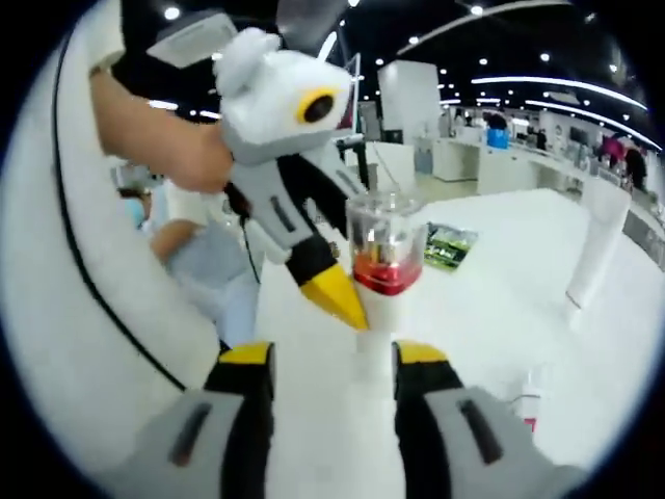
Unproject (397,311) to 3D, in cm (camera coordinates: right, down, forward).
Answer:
(3.6, 3.7, 11.7)

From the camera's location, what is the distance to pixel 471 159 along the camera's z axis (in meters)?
2.987

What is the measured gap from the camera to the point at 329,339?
22.6 cm

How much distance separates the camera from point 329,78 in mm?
94

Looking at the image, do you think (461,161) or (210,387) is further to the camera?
(461,161)

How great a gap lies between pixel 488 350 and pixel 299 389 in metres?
0.198

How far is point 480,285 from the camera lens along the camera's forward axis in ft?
0.828

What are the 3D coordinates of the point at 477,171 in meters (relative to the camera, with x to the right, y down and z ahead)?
(2.559, -1.357, 3.098)

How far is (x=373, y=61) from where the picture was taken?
3425 mm

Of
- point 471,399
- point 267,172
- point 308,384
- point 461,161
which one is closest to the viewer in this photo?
point 471,399

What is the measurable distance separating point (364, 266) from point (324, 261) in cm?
2.5

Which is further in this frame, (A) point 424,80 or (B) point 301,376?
(A) point 424,80

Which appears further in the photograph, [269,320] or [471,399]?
[269,320]

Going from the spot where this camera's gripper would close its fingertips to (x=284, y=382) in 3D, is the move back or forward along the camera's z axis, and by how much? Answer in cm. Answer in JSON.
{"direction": "forward", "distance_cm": 5.5}

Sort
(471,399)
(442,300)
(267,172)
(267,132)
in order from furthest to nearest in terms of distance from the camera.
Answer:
(442,300), (267,172), (267,132), (471,399)

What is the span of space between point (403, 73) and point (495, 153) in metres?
2.733

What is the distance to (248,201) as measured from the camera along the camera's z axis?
0.118 meters

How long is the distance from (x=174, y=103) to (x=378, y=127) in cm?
490.4

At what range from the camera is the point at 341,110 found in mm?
122

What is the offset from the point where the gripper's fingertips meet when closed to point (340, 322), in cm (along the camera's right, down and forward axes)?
(-0.4, 3.4, 11.8)

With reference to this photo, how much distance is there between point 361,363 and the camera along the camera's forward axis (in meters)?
0.194

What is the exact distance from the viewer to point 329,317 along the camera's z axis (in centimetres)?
25.6

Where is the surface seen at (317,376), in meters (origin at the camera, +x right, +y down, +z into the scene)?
(-0.016, 0.128, 0.186)

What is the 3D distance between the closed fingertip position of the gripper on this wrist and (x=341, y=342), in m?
0.105

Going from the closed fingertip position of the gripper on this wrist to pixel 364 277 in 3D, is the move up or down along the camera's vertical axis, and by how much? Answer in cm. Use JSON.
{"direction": "up", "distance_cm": 4.0}

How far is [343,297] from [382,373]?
0.116 meters

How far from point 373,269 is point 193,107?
5.940 meters
